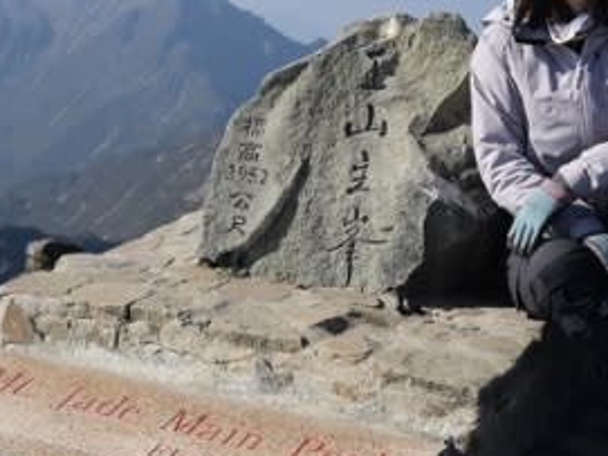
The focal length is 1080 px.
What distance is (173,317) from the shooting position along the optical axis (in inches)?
254

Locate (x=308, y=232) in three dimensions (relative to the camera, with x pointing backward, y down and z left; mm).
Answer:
(-7009, 25, -37)

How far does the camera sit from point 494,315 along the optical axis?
21.0 feet

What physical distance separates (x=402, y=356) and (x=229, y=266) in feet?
6.19

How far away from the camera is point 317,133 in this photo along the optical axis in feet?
23.2

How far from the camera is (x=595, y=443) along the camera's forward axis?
20.3ft

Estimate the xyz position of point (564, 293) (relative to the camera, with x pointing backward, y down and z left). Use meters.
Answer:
(-5.31, 0.32, -1.29)

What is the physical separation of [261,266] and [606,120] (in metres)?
2.53

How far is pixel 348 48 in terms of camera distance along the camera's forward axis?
7.17m

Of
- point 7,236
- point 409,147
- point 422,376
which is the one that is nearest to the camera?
point 422,376

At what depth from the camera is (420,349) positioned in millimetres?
5914

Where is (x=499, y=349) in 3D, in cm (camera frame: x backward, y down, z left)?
(-589, 66, -107)

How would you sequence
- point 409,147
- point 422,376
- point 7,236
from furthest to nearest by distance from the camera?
point 7,236
point 409,147
point 422,376

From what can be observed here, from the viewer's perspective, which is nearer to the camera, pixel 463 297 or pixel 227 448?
pixel 227 448

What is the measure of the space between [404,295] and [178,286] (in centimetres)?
149

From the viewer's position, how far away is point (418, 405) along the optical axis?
5.57m

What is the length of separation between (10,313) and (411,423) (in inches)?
112

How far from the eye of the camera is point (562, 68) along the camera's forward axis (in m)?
5.80

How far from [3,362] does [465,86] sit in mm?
3344

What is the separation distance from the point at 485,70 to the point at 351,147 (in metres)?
1.26

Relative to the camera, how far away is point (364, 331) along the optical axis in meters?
6.20

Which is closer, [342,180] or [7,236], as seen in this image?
[342,180]

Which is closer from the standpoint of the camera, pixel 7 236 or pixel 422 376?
pixel 422 376
